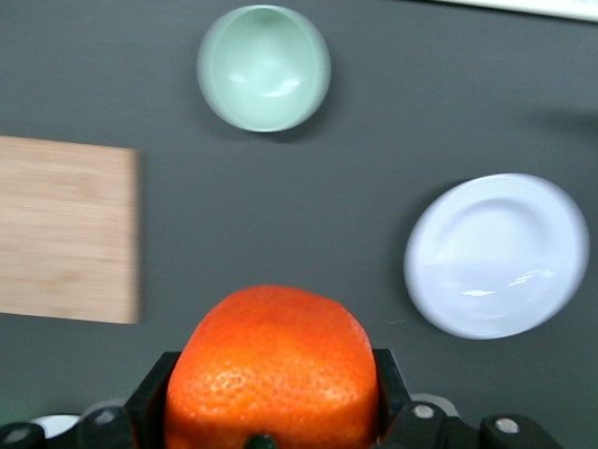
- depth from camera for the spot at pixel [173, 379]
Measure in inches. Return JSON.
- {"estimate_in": 4.9}
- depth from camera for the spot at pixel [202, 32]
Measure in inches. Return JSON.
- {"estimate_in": 20.7}
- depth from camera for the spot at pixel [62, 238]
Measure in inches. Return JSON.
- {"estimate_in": 22.6}
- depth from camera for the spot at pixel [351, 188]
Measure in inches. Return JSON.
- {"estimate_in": 22.2}
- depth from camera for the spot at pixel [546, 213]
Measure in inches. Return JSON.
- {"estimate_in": 21.2}
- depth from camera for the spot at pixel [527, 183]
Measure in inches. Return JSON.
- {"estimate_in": 20.9}
